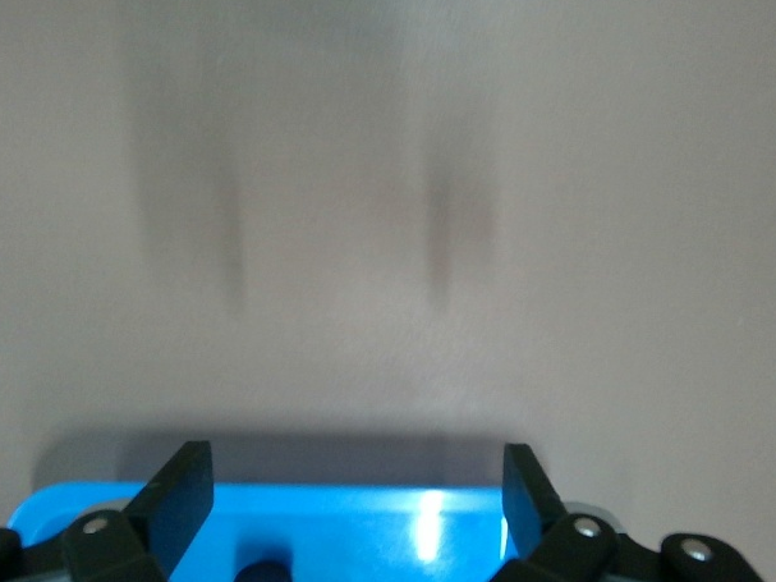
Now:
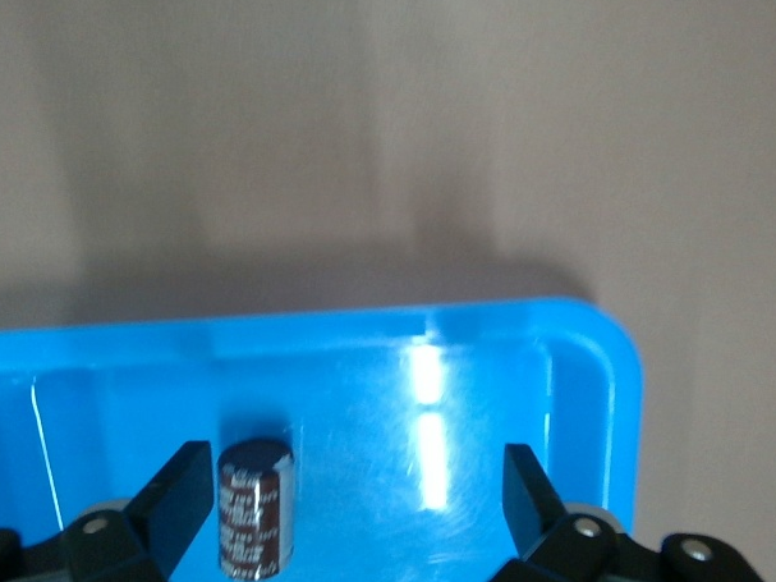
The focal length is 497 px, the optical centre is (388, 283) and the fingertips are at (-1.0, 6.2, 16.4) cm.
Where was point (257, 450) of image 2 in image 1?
[265, 573]
